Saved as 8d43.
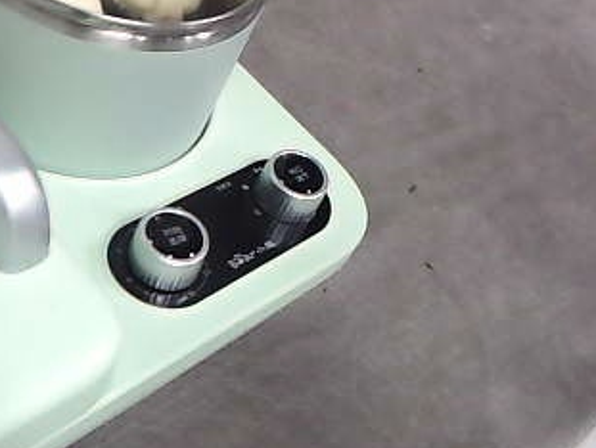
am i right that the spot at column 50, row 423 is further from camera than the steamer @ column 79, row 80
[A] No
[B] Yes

[A] No

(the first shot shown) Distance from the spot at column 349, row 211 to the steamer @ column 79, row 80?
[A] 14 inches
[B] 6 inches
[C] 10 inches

[B] 6 inches

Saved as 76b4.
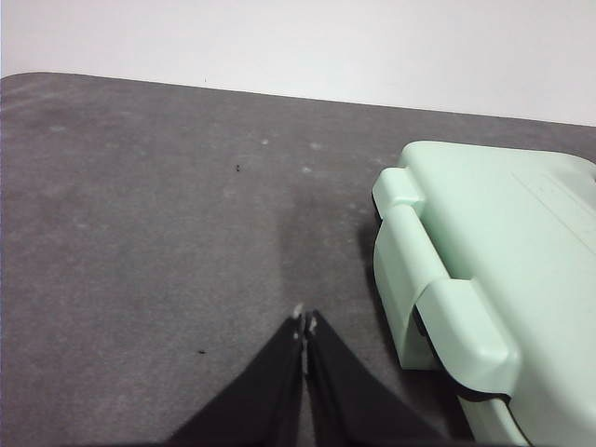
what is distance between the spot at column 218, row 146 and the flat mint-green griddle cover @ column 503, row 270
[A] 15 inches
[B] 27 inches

[A] 15 inches

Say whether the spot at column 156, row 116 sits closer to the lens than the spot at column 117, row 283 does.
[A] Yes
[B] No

[B] No

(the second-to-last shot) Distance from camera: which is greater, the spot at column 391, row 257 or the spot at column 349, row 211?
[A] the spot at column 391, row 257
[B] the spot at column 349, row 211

[A] the spot at column 391, row 257

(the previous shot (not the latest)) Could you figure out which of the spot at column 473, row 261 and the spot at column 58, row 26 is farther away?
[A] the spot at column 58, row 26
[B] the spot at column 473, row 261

[B] the spot at column 473, row 261

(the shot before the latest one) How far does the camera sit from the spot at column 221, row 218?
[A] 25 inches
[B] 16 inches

[B] 16 inches

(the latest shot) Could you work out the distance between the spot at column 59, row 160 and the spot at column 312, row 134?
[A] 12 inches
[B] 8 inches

[A] 12 inches

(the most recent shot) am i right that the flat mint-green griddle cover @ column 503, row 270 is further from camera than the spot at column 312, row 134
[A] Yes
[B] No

[B] No

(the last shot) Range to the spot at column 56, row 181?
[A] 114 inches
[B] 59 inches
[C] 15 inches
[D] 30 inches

[C] 15 inches

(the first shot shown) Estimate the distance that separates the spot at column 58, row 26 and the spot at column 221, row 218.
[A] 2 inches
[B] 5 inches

[B] 5 inches

